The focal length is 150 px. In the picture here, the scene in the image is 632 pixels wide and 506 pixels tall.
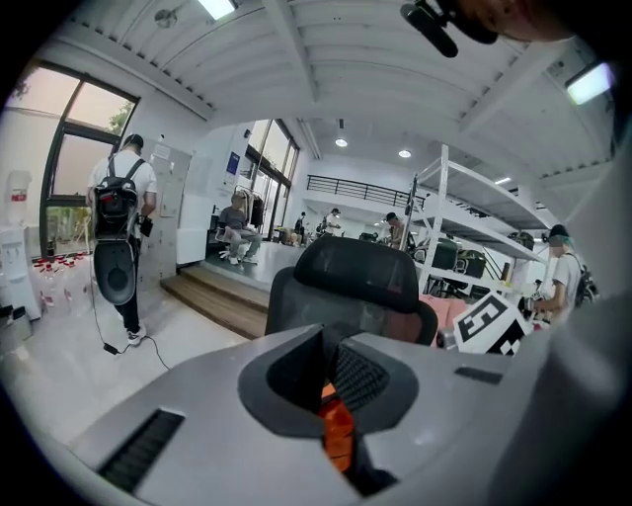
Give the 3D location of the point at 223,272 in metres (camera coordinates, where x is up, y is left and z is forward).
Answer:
(-0.324, 1.486, 2.062)

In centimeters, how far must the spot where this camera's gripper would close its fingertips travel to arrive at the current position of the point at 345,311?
35.0

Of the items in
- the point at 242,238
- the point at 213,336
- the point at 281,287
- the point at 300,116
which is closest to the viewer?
the point at 281,287

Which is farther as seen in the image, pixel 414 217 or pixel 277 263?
pixel 277 263

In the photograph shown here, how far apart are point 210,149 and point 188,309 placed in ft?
9.091

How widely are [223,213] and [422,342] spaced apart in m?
2.982

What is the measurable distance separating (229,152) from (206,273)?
253.7 cm

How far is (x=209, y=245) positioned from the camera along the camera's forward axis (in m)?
2.482

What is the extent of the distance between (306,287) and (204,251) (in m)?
2.576

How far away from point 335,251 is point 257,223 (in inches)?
154.69

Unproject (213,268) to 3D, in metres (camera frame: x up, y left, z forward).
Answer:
(-0.273, 1.699, 2.091)

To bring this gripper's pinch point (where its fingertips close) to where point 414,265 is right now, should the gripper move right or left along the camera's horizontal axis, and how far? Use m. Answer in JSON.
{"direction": "right", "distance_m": 0.236}

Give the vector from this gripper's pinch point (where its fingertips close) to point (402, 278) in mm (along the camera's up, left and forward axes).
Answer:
(-17, -207, 248)

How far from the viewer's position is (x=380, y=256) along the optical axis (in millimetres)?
404

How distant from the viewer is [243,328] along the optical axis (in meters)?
1.311

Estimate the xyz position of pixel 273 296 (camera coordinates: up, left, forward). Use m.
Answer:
(-0.155, 0.159, 0.482)

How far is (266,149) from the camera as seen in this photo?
4050 millimetres

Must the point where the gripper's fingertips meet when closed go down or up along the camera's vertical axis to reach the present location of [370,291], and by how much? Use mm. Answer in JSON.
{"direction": "down", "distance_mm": 57}

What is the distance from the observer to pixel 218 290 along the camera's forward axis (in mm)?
1681

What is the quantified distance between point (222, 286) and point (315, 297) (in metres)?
1.834

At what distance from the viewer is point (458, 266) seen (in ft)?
3.623

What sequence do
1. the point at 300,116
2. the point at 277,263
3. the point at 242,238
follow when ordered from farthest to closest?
1. the point at 277,263
2. the point at 242,238
3. the point at 300,116

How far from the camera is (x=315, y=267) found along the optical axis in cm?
42.5

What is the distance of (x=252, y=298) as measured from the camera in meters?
1.658

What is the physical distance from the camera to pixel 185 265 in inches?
75.93

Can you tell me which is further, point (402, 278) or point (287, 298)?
point (287, 298)

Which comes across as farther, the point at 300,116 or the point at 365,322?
the point at 300,116
